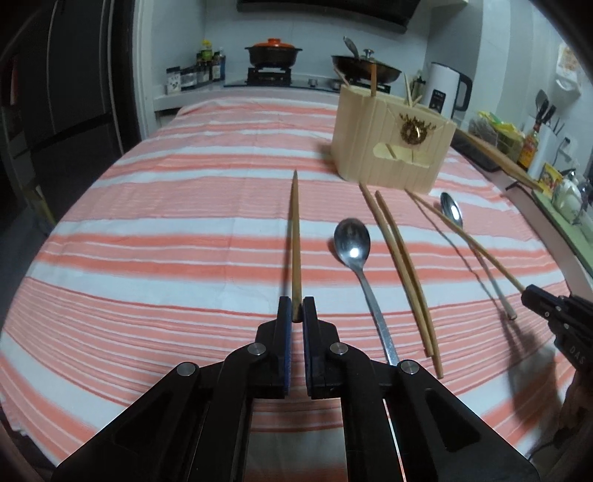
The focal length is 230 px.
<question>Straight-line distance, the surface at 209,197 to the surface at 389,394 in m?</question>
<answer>0.254</answer>
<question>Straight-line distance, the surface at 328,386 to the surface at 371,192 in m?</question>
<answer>0.268</answer>
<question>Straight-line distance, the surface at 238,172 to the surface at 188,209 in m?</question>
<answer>0.095</answer>
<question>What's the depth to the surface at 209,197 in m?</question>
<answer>0.251</answer>
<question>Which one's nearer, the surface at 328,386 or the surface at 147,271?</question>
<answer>surface at 328,386</answer>
